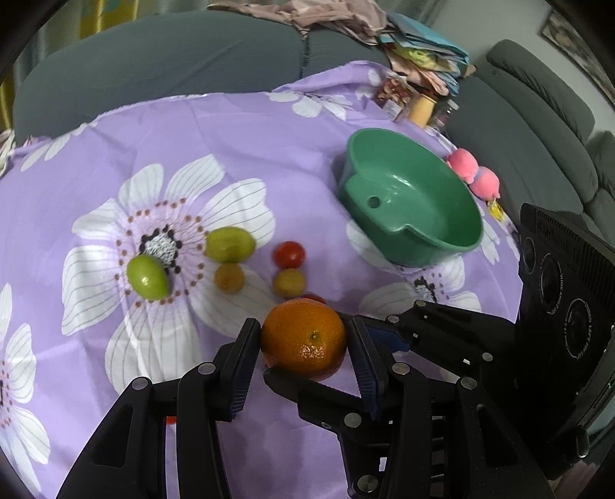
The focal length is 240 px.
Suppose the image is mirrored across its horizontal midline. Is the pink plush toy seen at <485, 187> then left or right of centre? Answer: right
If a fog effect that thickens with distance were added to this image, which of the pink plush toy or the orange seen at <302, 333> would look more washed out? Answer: the pink plush toy
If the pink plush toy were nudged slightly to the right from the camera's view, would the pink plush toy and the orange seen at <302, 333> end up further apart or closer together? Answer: further apart
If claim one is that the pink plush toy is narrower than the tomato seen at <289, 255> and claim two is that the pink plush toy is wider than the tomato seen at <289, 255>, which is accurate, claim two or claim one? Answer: claim two
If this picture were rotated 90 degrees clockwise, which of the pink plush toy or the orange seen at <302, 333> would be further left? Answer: the orange
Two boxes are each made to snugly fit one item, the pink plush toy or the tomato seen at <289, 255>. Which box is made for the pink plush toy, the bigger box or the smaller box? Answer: the bigger box
